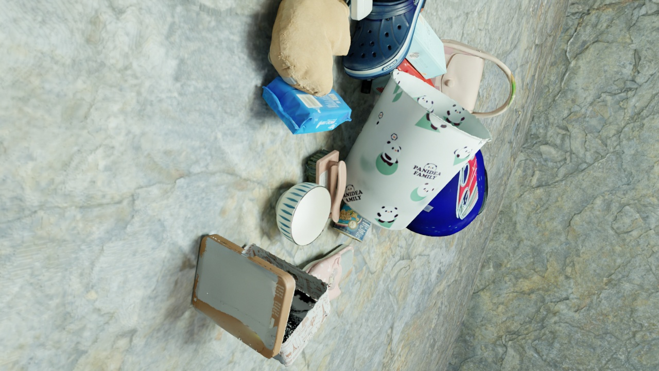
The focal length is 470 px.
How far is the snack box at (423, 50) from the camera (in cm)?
97.7
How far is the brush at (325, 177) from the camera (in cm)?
92.5
